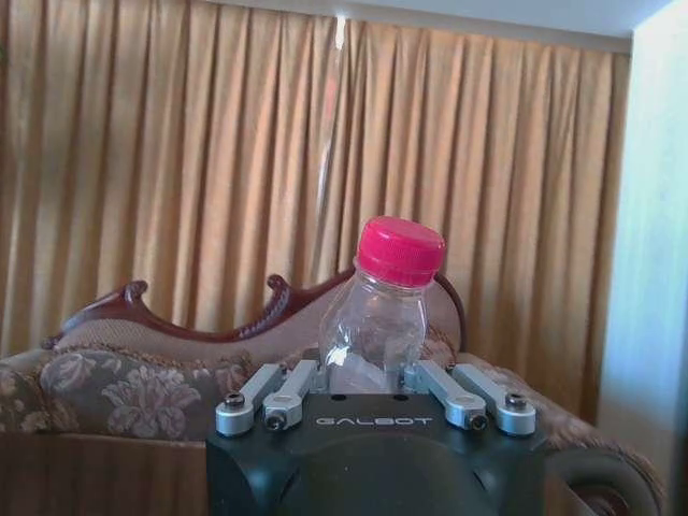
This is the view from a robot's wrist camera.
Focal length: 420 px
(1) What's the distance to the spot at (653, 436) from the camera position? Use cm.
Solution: about 163.2 cm
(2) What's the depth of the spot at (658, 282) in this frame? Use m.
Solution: about 1.677 m
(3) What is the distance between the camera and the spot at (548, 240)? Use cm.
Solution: about 238.8 cm
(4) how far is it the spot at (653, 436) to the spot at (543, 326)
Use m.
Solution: about 0.821 m
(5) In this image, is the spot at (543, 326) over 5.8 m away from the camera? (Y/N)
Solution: N
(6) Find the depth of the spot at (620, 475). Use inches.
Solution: about 35.2 in
